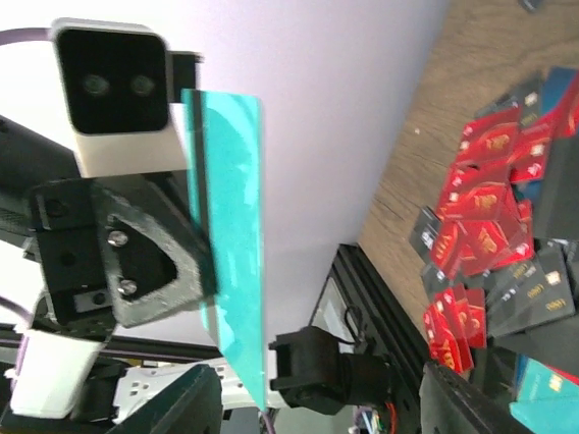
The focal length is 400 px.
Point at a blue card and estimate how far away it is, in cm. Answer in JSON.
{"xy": [222, 121], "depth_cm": 10.2}
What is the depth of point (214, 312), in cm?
13.7
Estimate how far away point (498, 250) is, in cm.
35.9
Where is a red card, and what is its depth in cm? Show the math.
Pixel: (476, 331)
Edge pixels: (474, 288), (477, 346)
Span in pixels = sqrt((477 - 474)^2 + (346 - 288)^2) = 58 px
Real span: about 5.4 cm
Distance from the camera = focal length * real span / span in pixels = 400 * 5.4 / 58 = 37.2 cm
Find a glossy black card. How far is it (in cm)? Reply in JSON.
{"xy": [578, 157], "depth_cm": 30.8}
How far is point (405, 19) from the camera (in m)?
0.601
